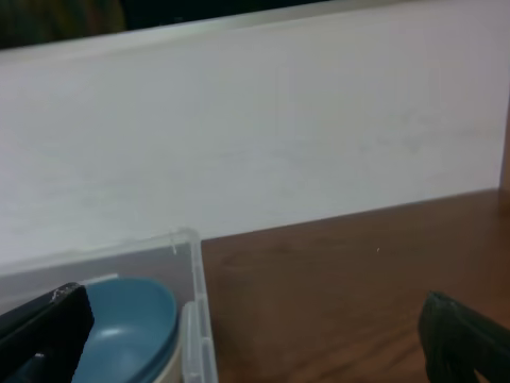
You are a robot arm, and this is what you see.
1. How far is the container near column 169, row 255 in front of your fingers, counting only the direction they point (inches)? Leave out the unit.
10.3
2. Looking at this frame, should the TCP go left to align with the container near column 169, row 255?
yes
